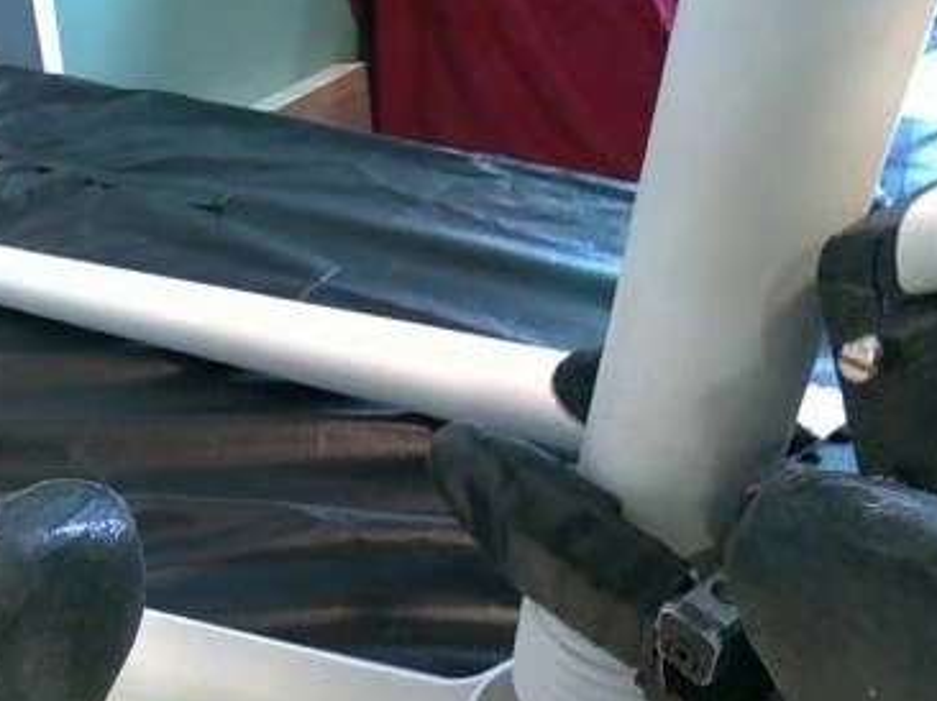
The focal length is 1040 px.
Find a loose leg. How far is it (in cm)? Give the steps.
Position in the image: (252, 328)
Endpoints: (258, 371), (276, 297)
Apparent size = √((276 - 258)² + (371 - 297)²) = 76 px
True size ≈ 3.4 cm
Depth = focal length · true size / apparent size = 1040 · 3.4 / 76 = 46.5 cm
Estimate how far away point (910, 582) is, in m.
0.074
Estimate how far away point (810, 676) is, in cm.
9.0
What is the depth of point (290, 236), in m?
0.572
